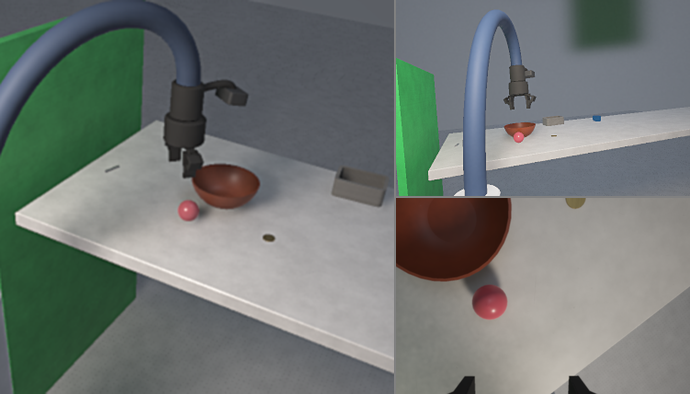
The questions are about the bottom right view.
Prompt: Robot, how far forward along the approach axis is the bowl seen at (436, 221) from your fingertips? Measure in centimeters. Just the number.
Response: 12.8

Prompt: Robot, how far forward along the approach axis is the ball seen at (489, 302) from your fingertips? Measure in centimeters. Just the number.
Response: 9.5

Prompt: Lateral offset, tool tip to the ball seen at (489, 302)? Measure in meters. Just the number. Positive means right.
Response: -0.036

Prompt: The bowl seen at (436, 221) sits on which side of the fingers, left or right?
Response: left

